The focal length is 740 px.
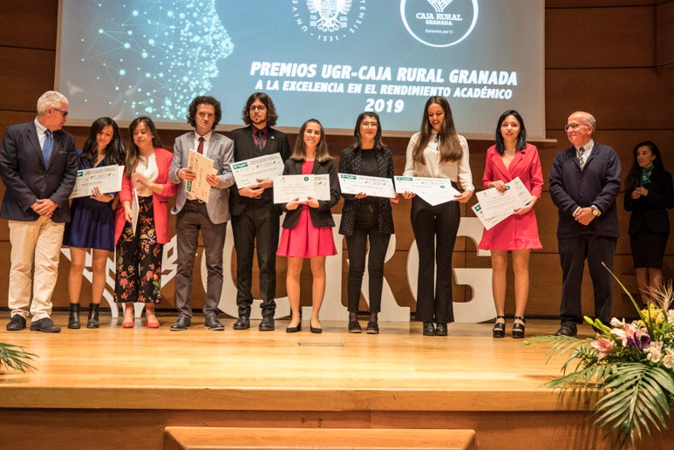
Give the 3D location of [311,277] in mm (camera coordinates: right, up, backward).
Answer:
(-202, -422, -5905)

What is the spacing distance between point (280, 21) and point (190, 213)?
6.26 feet

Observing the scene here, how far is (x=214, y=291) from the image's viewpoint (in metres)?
4.70

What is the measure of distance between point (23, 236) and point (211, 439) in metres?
2.47

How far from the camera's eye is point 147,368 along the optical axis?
296 centimetres

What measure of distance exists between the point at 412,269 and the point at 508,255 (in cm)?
98

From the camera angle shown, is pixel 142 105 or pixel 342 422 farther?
pixel 142 105

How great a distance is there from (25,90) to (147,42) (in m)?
1.07

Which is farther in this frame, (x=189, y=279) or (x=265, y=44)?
(x=265, y=44)

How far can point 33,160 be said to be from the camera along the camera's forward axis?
4.33m

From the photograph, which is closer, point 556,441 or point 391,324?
point 556,441

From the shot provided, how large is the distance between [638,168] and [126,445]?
455 cm

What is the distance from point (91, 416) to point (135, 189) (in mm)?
2275

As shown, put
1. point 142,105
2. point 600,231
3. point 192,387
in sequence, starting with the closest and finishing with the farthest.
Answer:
point 192,387 → point 600,231 → point 142,105

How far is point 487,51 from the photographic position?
582 cm

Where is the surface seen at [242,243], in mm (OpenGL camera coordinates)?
(-597, -119, -4679)

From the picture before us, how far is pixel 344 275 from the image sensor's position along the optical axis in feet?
19.2

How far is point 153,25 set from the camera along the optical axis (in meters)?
5.64

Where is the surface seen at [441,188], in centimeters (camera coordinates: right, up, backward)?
(63, 22, -445)

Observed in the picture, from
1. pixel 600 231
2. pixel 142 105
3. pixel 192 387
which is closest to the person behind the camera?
pixel 192 387

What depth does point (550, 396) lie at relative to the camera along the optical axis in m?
2.63

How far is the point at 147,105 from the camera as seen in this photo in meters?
5.59

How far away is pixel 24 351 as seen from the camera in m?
3.29
